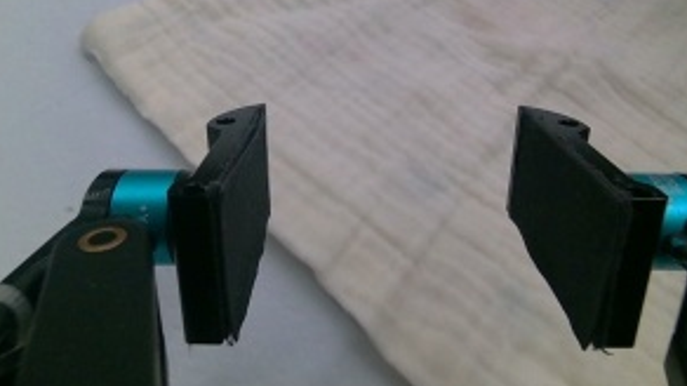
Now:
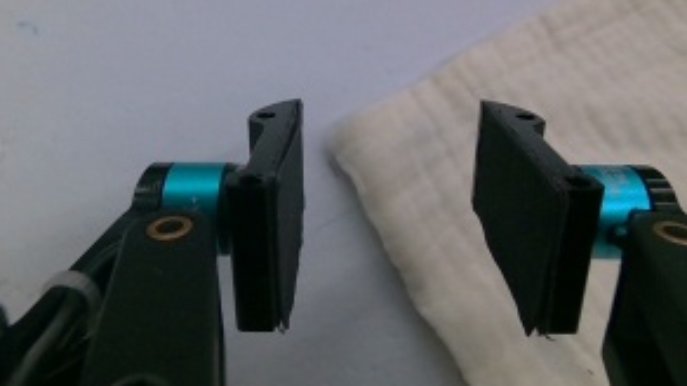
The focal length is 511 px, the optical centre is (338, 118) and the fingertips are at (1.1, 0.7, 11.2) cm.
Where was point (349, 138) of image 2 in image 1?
[91, 33]
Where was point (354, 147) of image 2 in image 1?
[94, 38]
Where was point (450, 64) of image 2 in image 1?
out of view
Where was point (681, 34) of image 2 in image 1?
out of view
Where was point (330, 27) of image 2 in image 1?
out of view
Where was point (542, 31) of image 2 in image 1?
out of view
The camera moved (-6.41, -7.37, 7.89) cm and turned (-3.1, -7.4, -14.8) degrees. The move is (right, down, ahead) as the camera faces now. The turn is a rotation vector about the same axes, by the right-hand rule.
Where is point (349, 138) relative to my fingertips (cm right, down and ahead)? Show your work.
Same point in image 1: (91, 33)
Lens distortion: small
With the camera's turn undone = (91, 33) rotated by (3.1, 7.4, 14.8) degrees = (196, -41)
Disparity in y = -41 - 138 = -179 px
Pixels from centre = -41 - 118 = -159 px
Depth = (focal length * move down - pixels from centre * move ahead) / disparity = (511 * (-7.37) - (-159) * 7.89) / (-179) = (-3766.07 - (-1254.51)) / (-179) = -2511.56 / (-179) = 14.0 cm
Right of the camera = (x - centre x) * depth / focal length = (349 - 338) * 14.0 / 511 = 0.3 cm
Down from the camera = (y - centre y) * depth / focal length = (138 - 118) * 14.0 / 511 = 0.5 cm
Offset = (right, down, depth) - fingertips = (0.3, 0.5, 14.0) - (1.1, 0.7, 11.2) = (-0.8, -0.2, 2.8) cm
Would closing now pinch that exact spot? no
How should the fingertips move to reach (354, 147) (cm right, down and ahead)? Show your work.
Same point in image 1: (94, 38)
Lens distortion: small
With the camera's turn undone = (94, 38) rotated by (3.1, 7.4, 14.8) degrees = (198, -35)
Disparity in y = -35 - 147 = -182 px
Pixels from centre = -35 - 118 = -153 px
Depth = (focal length * move down - pixels from centre * move ahead) / disparity = (511 * (-7.37) - (-153) * 7.89) / (-182) = (-3766.07 - (-1207.17)) / (-182) = -2558.9 / (-182) = 14.1 cm
Right of the camera = (x - centre x) * depth / focal length = (354 - 338) * 14.1 / 511 = 0.4 cm
Down from the camera = (y - centre y) * depth / focal length = (147 - 118) * 14.1 / 511 = 0.8 cm
Offset = (right, down, depth) - fingertips = (0.4, 0.8, 14.1) - (1.1, 0.7, 11.2) = (-0.7, 0.1, 2.9) cm
Would closing now pinch that exact spot? no
